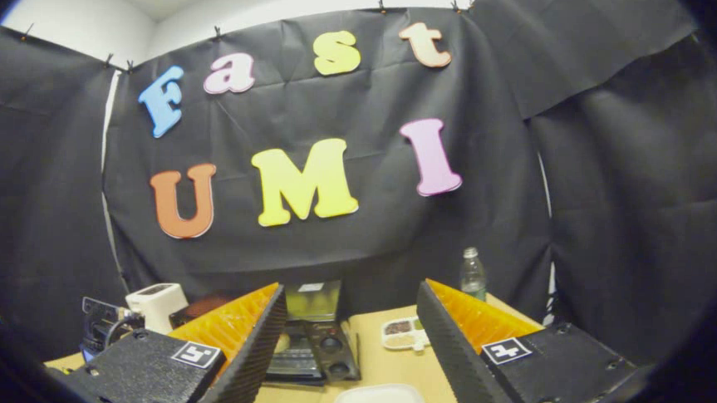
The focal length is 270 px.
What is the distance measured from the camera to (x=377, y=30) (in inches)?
38.55

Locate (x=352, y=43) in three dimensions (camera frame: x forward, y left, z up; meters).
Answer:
(0.969, 0.018, 0.778)

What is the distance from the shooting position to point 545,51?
622 millimetres

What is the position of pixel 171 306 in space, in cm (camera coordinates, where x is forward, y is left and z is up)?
(67.1, 62.7, -42.6)

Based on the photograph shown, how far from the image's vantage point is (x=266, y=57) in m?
0.951

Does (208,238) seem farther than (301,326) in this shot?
Yes

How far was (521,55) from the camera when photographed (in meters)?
0.768

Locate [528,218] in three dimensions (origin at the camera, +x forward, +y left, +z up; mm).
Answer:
(891, -672, -92)

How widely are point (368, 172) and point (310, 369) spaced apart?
72.6cm

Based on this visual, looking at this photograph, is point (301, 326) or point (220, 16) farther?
point (220, 16)

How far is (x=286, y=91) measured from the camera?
0.951 meters

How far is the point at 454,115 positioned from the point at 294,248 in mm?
814

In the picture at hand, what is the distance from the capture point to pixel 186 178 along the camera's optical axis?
2.876ft

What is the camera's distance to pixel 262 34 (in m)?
0.941

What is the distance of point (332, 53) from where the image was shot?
965 mm

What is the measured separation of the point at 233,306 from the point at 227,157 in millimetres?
932

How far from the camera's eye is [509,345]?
6.8 centimetres

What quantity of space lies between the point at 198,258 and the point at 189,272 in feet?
0.280

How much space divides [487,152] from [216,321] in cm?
104.4

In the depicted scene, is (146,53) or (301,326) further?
(146,53)

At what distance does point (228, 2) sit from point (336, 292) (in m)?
1.718
